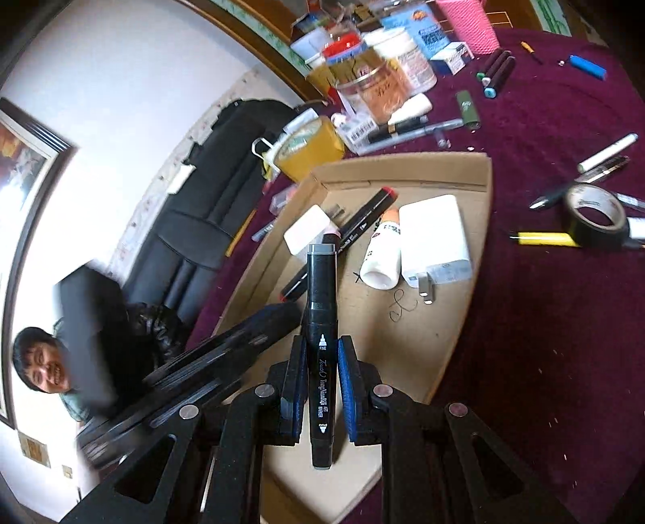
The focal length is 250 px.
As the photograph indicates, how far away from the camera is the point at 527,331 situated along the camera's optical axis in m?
0.105

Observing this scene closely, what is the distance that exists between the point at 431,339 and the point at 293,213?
198 mm

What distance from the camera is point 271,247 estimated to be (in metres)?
0.264

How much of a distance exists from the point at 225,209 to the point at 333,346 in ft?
3.701

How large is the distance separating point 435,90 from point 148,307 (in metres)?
0.898

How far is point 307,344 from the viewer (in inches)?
4.48

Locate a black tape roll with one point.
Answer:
(596,215)

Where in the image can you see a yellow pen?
(544, 239)

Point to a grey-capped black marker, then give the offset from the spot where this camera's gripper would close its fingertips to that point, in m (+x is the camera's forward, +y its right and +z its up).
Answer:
(321,354), offset (-0.018, 0.000, 0.001)

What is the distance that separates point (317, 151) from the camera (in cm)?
29.8

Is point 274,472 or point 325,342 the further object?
point 274,472

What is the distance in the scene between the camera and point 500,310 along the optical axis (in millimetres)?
122

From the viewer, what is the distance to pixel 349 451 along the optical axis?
0.136 meters

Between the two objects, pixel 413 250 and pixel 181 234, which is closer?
pixel 413 250

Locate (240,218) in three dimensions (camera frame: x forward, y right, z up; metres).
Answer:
(1.108, -0.369, 0.280)

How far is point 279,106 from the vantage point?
120.8 centimetres

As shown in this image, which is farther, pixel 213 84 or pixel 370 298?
pixel 213 84

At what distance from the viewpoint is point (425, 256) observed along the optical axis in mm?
145

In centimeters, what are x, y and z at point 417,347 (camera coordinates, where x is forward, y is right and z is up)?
(14.6, 6.4, -4.5)

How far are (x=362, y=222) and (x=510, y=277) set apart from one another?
13.2 centimetres
